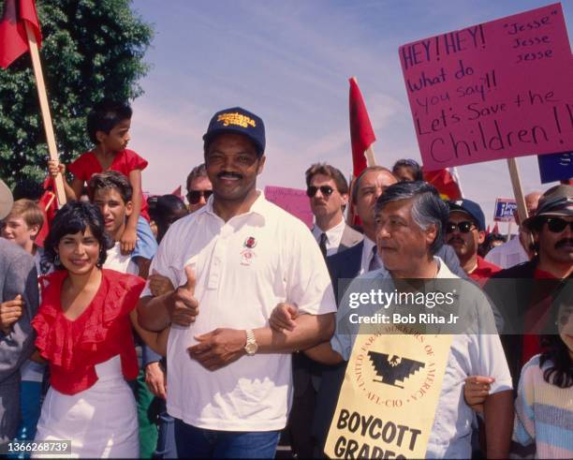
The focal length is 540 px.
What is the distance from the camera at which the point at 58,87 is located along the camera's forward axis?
15023 millimetres

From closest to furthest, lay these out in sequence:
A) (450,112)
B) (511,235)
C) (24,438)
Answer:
1. (24,438)
2. (450,112)
3. (511,235)

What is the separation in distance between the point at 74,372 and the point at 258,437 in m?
1.00

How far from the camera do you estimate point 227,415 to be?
2260 mm

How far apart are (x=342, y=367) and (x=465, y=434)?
0.92 metres

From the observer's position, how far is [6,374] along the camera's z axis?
2807mm

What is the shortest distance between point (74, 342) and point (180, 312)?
0.73m

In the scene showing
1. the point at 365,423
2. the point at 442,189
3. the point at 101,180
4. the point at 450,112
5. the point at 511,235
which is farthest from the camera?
the point at 511,235

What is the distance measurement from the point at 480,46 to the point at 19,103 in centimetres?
1314

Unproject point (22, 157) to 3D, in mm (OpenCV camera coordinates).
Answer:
(-7083, -1937, 14586)

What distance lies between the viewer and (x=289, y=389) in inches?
96.7

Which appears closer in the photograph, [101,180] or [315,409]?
[315,409]

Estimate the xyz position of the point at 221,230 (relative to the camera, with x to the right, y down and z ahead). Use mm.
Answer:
(-297, 4, 2479)

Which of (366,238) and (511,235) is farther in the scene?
(511,235)

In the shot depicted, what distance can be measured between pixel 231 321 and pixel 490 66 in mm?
3034

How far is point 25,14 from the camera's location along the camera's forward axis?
15.0 feet

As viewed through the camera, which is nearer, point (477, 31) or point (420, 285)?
point (420, 285)

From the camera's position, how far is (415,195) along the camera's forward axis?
2.30 metres

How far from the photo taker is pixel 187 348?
7.70 feet

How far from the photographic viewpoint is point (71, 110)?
50.7ft

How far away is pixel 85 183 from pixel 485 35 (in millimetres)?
3389

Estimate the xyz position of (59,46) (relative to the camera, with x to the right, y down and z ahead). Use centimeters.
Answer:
(-619, -501, 1480)

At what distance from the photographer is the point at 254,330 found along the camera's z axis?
2270 mm
